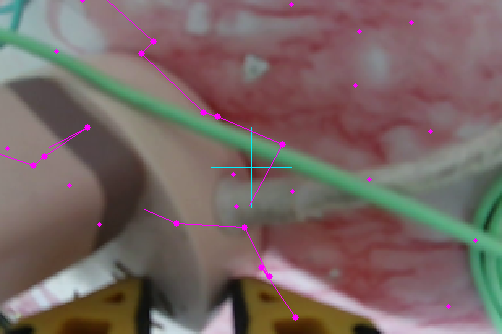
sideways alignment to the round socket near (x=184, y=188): 0.5 centimetres left
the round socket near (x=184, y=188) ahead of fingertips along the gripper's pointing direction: 0.5 centimetres
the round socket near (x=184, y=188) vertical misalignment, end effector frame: 3.4 centimetres up
